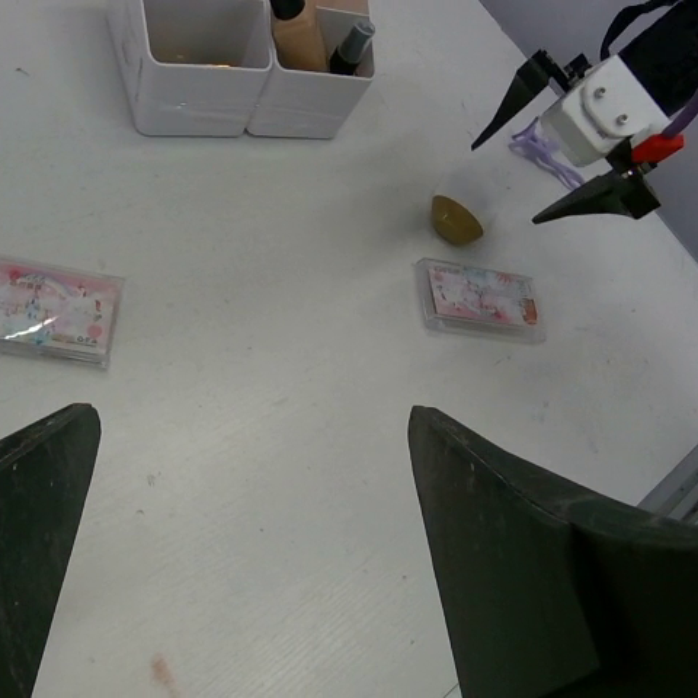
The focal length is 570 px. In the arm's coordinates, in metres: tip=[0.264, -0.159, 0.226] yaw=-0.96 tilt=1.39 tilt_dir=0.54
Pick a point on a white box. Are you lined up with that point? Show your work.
White box: pixel (173, 44)
Where the gripper would land if lowered vertically: (137, 549)
Error right in the image ~ -0.024 m (as if seen from straight overhead; perspective puts the point's pixel right of the landing spot)
Error up in the image ~ 0.353 m
Image right, in the arm's axes = (cos(yaw), sin(yaw)) = (cos(-0.96), sin(-0.96)) = (0.574, -0.819)
Image up, in the arm's axes = (-sin(yaw), cos(yaw)) = (0.819, 0.574)
Move = error right * image right + error up * image up = -0.024 * (0.574, -0.819) + 0.353 * (0.819, 0.574) = (0.275, 0.222) m
Target = tip + move = (0.264, -0.159) + (0.275, 0.222) = (0.539, 0.063) m
Length of the move = sqrt(0.275**2 + 0.222**2) = 0.353 m
Lined up (within 0.02 m)? 0.353 >= 0.02, so no
